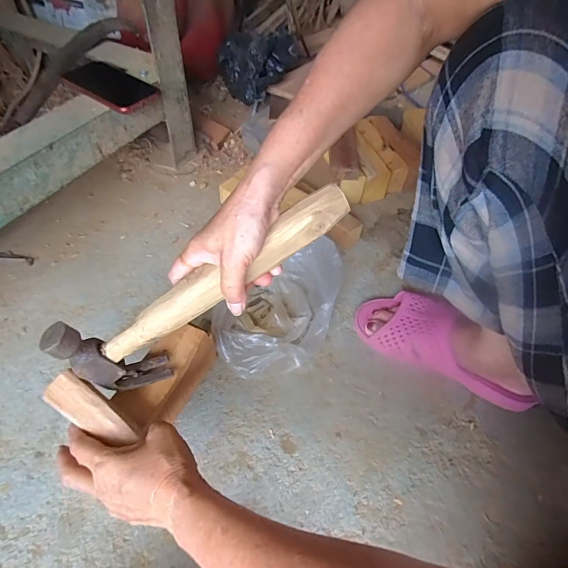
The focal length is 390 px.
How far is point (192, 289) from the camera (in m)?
0.361
